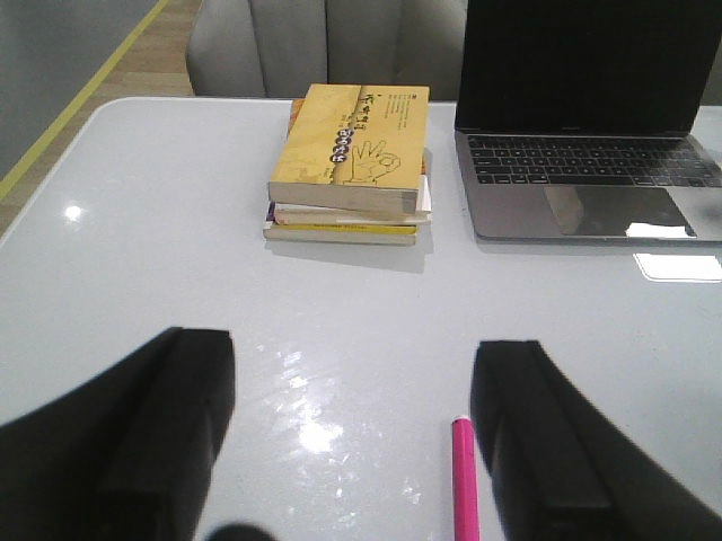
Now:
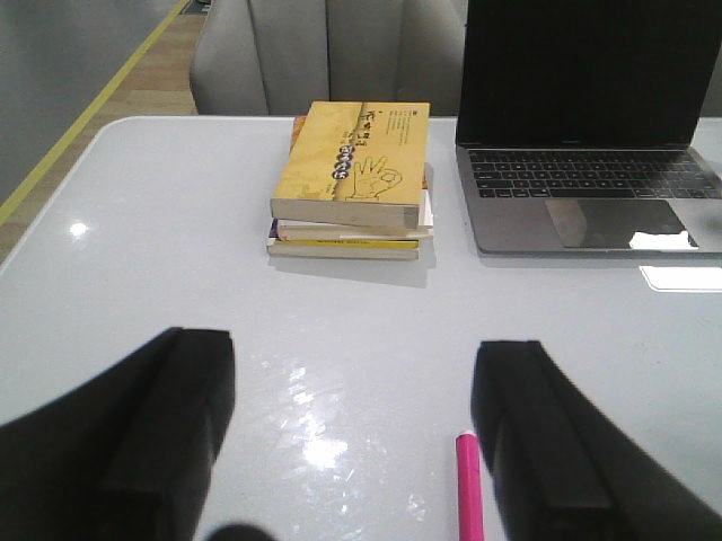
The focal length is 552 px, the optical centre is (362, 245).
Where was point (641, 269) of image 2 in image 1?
[636, 258]
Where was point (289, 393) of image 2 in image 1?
[285, 377]
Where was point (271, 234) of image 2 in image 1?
[268, 218]
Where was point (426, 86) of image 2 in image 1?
[426, 69]
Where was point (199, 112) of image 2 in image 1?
[195, 93]
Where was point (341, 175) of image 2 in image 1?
[339, 158]
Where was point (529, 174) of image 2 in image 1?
[528, 160]
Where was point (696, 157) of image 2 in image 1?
[696, 145]
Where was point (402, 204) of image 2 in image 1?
[400, 189]
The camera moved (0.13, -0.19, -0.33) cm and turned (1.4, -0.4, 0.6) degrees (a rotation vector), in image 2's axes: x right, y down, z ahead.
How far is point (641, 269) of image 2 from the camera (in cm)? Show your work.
In image 1: (636, 258)
Lens distortion: small
Corrected for the turn = (636, 258) rotated by (-1.4, 0.4, -0.6) degrees = (641, 269)
Parallax in x = 641 - 641 = 0 px, too small to triangulate
Depth by eye ≈ 54.9 cm
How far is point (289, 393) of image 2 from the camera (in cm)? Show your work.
In image 1: (285, 377)
Lens distortion: small
Corrected for the turn = (285, 377) rotated by (-1.4, 0.4, -0.6) degrees = (290, 392)
Parallax in x = 290 - 289 = 1 px, too small to triangulate
Depth by eye ≈ 44.0 cm
